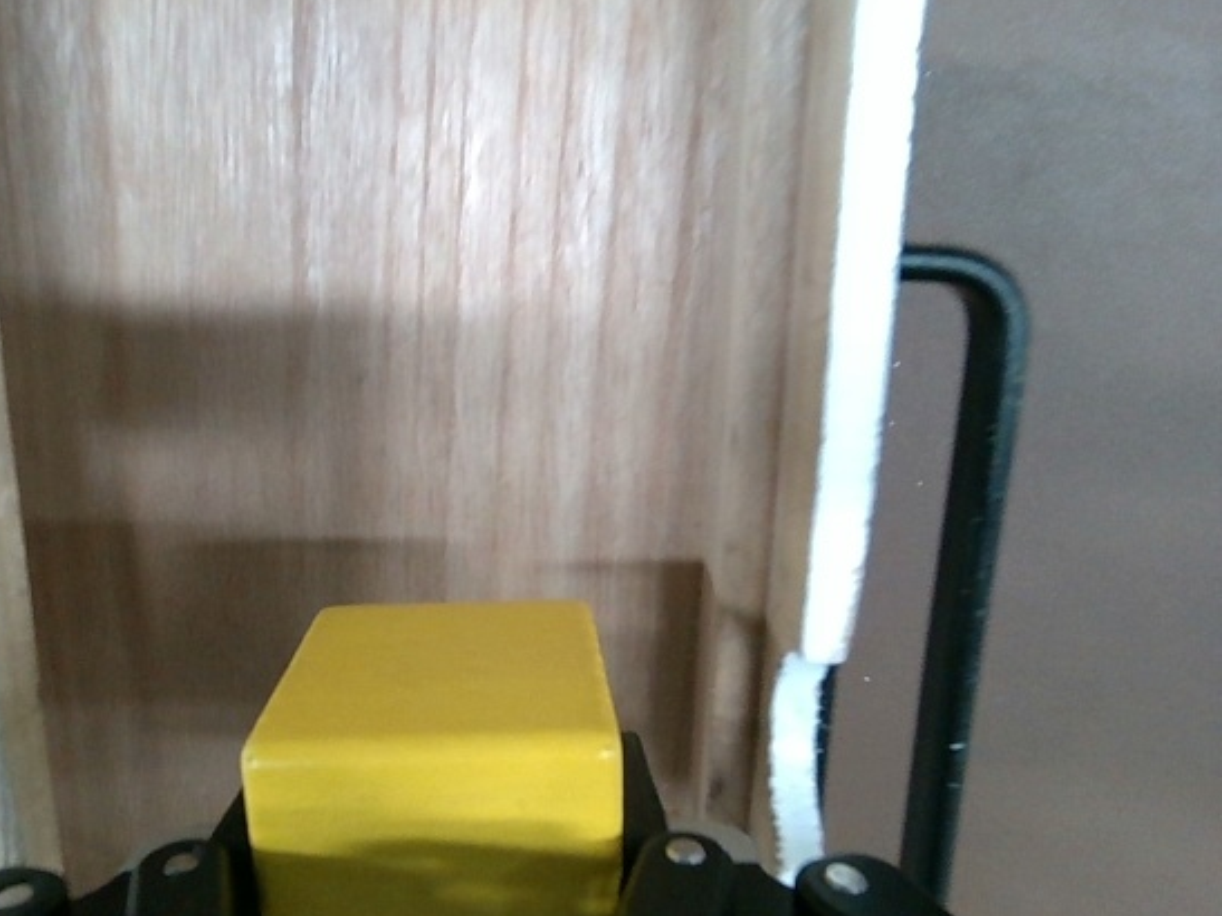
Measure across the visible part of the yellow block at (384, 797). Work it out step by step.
Real size ≈ 5.2 cm
Edges: (246, 797), (622, 797)
Size in pixels = 622 − 246 = 376 px
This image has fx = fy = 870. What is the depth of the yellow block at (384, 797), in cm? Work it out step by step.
Depth = focal length × real size / size in pixels = 870 × 5.2 / 376 = 12.0 cm
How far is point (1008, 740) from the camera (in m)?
0.333
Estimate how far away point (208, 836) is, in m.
0.124
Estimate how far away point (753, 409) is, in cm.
16.3
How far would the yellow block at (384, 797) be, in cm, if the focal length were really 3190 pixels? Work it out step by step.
Depth = focal length × real size / size in pixels = 3190 × 5.2 / 376 = 44.1 cm
